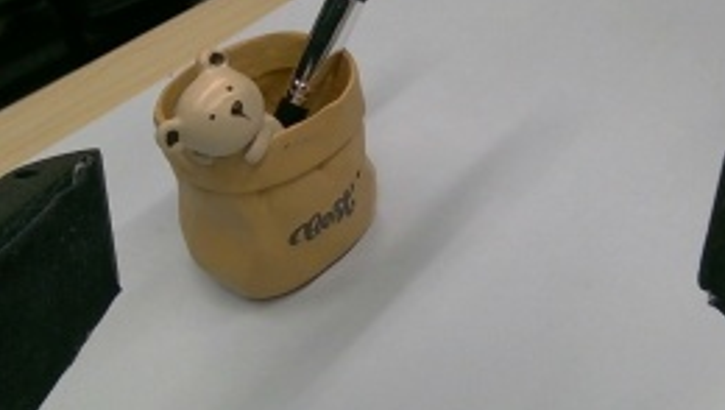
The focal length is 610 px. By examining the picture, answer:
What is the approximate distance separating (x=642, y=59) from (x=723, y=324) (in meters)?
0.17

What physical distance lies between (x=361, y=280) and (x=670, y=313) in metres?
0.12

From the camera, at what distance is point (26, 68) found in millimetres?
1696

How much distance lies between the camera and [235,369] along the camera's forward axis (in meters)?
0.23

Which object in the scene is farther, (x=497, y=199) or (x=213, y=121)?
(x=497, y=199)

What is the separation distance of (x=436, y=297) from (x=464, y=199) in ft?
0.18

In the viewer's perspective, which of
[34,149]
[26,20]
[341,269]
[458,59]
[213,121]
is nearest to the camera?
[213,121]

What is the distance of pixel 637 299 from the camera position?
0.23 metres

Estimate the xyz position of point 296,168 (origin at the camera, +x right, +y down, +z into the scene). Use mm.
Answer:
(-23, -13, 212)

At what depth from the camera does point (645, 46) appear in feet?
1.13

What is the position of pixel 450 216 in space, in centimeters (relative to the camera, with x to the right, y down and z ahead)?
(3.9, 0.5, 27.2)

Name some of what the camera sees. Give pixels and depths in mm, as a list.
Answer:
- makeup brush [338,9]: 221 mm

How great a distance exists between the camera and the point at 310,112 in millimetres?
243

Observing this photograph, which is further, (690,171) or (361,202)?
(690,171)

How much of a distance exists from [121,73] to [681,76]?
0.36 meters

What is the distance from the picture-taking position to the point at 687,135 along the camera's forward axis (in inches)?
11.41

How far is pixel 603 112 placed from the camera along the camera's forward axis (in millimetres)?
309

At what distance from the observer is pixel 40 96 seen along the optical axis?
0.42m
